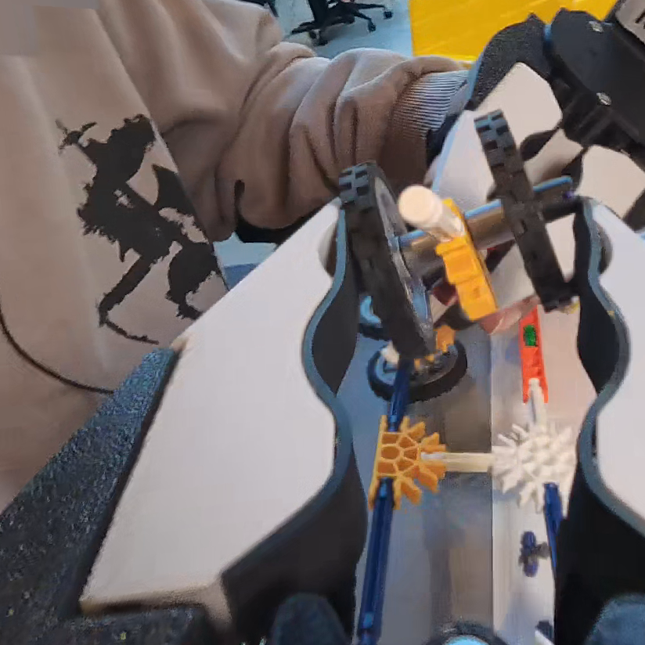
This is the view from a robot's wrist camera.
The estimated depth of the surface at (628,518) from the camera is 6 centimeters.
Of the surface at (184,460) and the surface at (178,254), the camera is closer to the surface at (184,460).
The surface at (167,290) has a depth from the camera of 35 centimeters.
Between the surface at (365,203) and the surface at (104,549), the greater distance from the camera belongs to the surface at (365,203).
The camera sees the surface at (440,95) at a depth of 36 centimeters.
